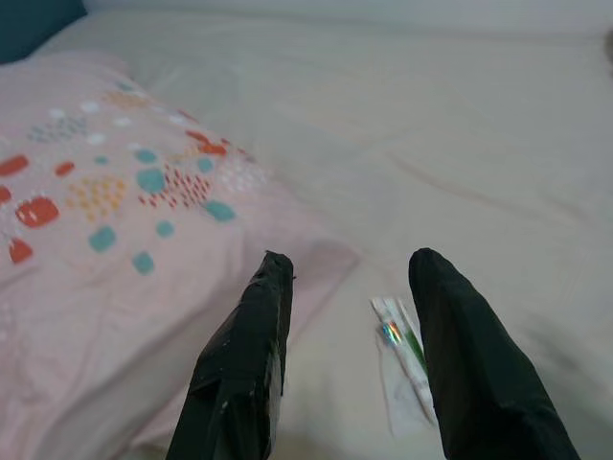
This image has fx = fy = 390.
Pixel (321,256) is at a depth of 44.1 centimetres.
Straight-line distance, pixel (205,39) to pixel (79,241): 66.0 centimetres.
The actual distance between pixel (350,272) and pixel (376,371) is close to 12.1 centimetres.
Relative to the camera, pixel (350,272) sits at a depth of 47.8 centimetres.
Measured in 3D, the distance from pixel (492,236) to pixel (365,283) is 17.9 centimetres.
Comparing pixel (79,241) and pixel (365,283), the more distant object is pixel (365,283).
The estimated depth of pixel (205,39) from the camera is 85.6 centimetres.
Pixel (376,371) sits 40.5 centimetres from the camera.
